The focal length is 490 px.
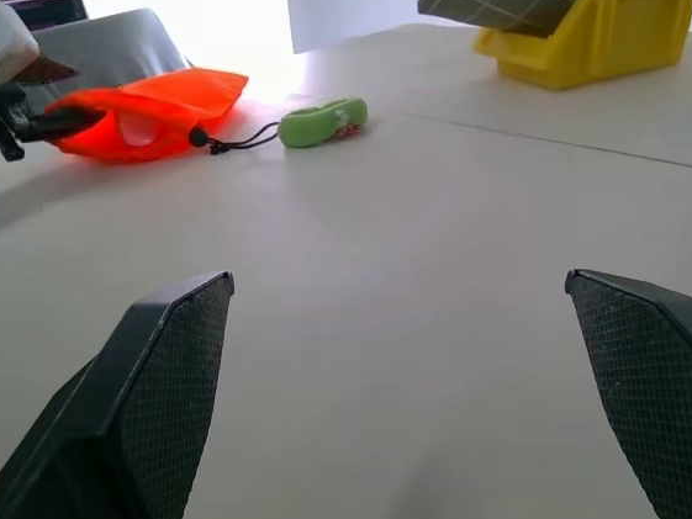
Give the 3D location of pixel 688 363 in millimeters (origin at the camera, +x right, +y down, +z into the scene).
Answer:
(48, 14, 66)

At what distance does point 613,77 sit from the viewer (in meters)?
0.423

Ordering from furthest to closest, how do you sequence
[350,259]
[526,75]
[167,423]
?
[526,75] → [350,259] → [167,423]

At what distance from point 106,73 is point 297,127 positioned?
0.730 meters

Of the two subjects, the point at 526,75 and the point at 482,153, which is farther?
the point at 526,75

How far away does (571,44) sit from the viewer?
395 millimetres

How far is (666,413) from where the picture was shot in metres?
0.070

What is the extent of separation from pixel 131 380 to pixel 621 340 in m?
0.077

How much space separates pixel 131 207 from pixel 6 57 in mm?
123

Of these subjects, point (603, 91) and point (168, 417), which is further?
point (603, 91)

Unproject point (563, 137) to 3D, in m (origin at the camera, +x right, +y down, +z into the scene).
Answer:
(0.144, -0.081, 0.318)

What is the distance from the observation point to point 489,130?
1.158ft

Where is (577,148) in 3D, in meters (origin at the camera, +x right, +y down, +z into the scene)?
(0.145, -0.069, 0.299)

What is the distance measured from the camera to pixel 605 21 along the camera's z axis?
1.270 ft

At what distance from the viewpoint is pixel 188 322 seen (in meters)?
0.078

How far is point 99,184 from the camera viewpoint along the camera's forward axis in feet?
1.242

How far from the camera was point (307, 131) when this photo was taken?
38.0 centimetres

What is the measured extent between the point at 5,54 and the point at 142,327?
335 mm

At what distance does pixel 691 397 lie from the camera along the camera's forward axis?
0.065m

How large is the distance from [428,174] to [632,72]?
26.6 cm

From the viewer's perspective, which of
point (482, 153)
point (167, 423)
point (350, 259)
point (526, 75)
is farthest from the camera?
point (526, 75)

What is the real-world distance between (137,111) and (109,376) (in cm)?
37.0
